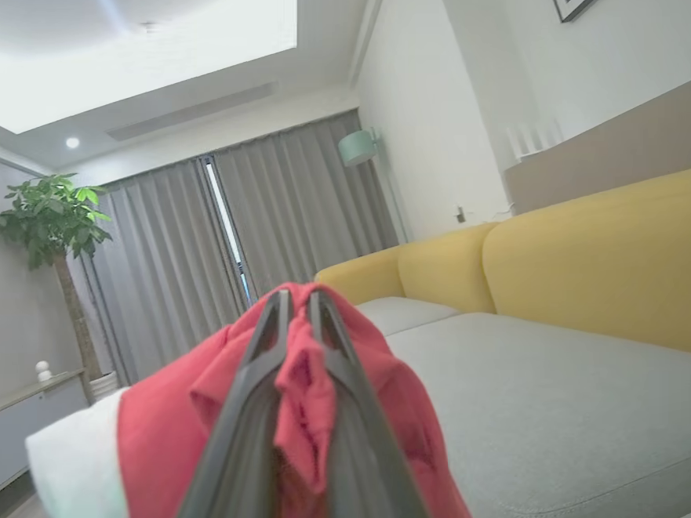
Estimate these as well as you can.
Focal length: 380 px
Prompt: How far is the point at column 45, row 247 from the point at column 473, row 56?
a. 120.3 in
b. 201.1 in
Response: a.

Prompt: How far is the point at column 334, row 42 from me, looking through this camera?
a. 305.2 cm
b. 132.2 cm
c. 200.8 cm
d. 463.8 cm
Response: a.

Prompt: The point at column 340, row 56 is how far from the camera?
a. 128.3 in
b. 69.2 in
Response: a.

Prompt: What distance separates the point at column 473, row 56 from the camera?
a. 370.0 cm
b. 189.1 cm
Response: b.

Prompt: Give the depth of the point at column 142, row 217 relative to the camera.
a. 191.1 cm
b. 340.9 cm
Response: b.

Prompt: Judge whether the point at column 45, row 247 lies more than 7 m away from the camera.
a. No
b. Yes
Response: a.

